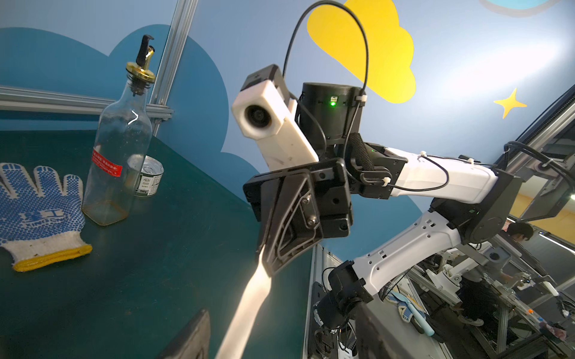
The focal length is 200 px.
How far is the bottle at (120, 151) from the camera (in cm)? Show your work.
Real span ≈ 28.9 cm
Opposite edges: (105, 225), (144, 35)
Apparent span = √((144 - 105)² + (225 - 35)²) = 194 px
Depth = focal length · real span / apparent span = 200 · 28.9 / 194 = 29.8 cm
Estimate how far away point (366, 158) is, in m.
0.246
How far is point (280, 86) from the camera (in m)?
0.151
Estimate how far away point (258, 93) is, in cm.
13.5
